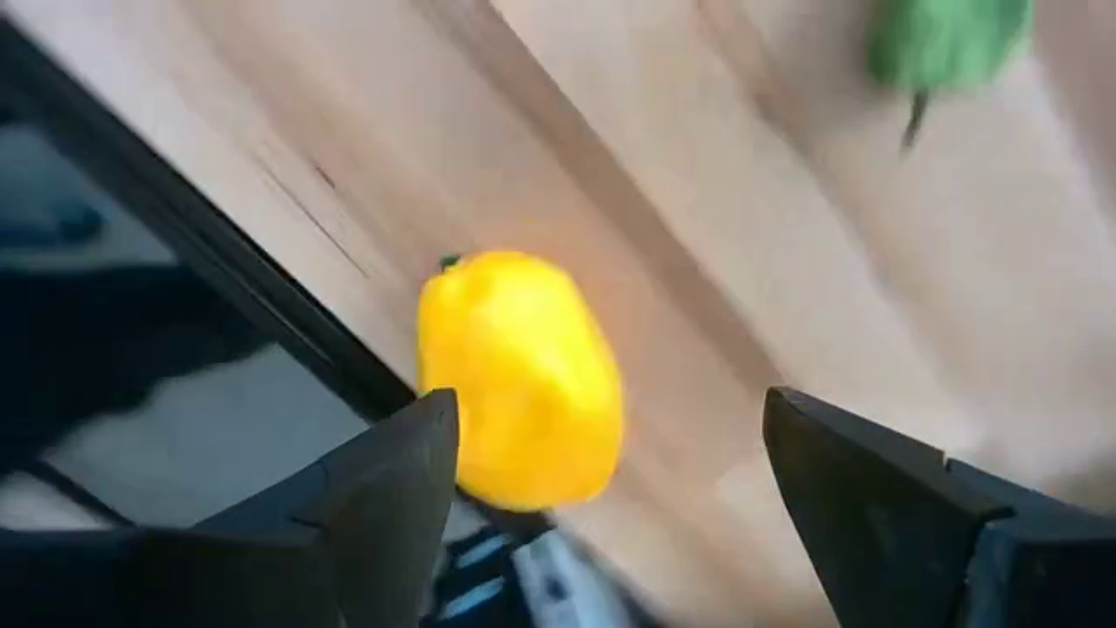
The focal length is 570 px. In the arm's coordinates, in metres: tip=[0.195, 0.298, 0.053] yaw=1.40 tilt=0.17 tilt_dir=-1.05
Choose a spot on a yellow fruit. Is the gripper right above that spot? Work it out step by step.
Yellow fruit: pixel (522, 381)
Going straight down, the gripper lands at: (633, 287)
Error right in the image ≈ -0.023 m
Error up in the image ≈ -0.006 m
Image right, in the arm's axes = (cos(yaw), sin(yaw)) = (cos(1.40), sin(1.40)) = (0.170, 0.985)
Image up, in the arm's axes = (-sin(yaw), cos(yaw)) = (-0.985, 0.170)
Move = error right × image right + error up × image up = -0.023 × (0.170, 0.985) + (-0.006) × (-0.985, 0.170) = (0.002, -0.024) m
Goal = tip + move = (0.195, 0.298) + (0.002, -0.024) = (0.197, 0.274) m
Length of the move = √(0.002² + (-0.024)²) = 0.024 m
Lined up (within 0.02 m)? 0.024 ≥ 0.02, so no
